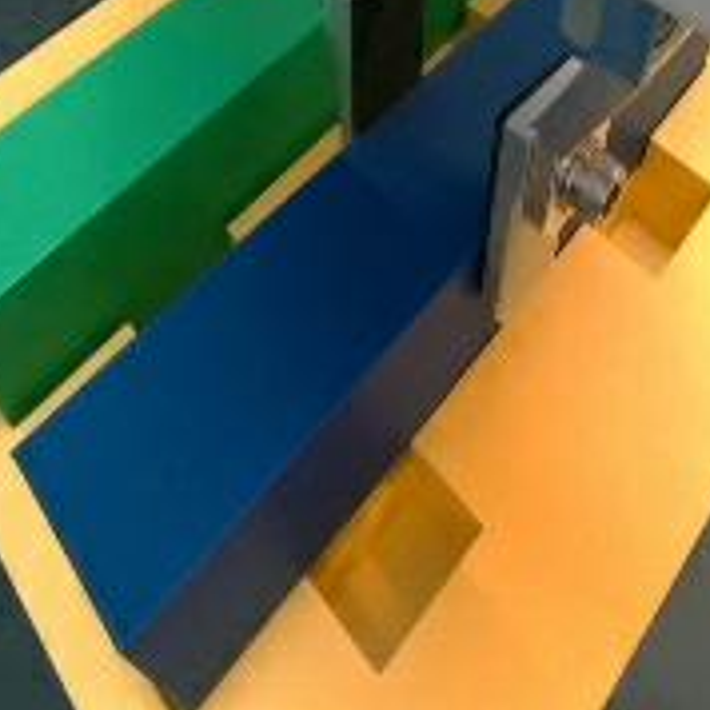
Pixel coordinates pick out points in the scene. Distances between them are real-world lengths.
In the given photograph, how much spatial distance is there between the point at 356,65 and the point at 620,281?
8.0cm

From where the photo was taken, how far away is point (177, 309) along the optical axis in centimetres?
12.2

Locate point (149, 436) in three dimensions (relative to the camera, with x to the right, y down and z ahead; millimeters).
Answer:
(-35, 11, 111)

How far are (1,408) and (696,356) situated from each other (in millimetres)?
170

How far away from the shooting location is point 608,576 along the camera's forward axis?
0.129 m

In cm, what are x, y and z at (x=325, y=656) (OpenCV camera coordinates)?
(-0.6, 4.6, 13.0)

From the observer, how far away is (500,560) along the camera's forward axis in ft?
0.438

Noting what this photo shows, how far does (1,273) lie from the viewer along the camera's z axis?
0.145 meters

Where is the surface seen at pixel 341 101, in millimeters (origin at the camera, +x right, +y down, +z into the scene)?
(-3, -43, 141)

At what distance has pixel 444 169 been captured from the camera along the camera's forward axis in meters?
0.134

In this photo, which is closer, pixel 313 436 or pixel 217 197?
pixel 313 436

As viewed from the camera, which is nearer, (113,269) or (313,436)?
(313,436)

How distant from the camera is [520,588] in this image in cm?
13.1

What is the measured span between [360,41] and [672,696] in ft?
0.498

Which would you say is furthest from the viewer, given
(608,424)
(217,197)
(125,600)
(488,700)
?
(217,197)

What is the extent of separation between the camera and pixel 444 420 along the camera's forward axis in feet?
0.487

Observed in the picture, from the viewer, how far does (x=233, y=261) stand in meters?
0.127

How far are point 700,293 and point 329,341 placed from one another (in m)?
0.102

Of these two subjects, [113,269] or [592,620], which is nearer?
[592,620]

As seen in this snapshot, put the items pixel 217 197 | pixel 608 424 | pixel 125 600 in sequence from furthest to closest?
pixel 217 197
pixel 608 424
pixel 125 600

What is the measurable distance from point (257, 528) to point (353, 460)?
24mm

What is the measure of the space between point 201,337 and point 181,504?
0.025 m

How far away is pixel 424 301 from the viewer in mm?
119
